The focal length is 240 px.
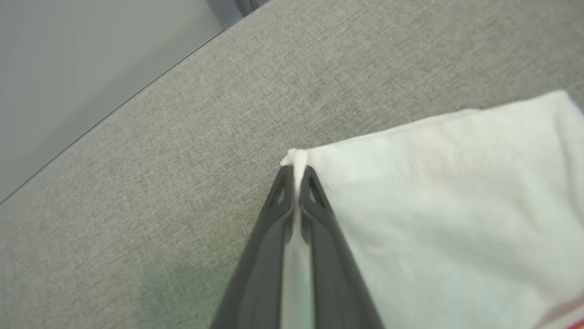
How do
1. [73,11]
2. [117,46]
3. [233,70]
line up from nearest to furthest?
[233,70] < [73,11] < [117,46]

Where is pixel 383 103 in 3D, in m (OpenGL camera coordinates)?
(0.038, 0.026, -0.099)

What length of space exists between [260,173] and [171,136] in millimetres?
48

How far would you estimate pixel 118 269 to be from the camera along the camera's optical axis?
0.334 ft

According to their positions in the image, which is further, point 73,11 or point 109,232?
point 73,11

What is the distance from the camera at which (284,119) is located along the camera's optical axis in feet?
0.34

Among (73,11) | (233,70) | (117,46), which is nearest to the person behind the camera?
(233,70)

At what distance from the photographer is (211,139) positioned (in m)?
0.11

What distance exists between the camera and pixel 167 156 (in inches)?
4.30

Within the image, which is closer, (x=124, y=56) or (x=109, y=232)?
(x=109, y=232)

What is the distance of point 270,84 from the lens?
0.11 meters

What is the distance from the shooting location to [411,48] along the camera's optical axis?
0.10 meters

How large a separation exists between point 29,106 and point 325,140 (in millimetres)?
519

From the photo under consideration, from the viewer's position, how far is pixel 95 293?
0.10 metres

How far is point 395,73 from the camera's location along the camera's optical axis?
10.1 cm

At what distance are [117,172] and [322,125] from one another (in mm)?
100

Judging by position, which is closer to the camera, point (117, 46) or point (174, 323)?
point (174, 323)

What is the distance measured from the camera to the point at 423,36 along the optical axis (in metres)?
0.10

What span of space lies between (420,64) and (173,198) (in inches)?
4.81

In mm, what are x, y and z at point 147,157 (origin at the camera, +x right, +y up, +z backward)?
(-69, 3, -111)

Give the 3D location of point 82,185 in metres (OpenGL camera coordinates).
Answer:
(-0.105, -0.010, -0.114)

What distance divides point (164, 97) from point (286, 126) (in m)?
0.07

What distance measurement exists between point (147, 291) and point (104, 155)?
0.07 m
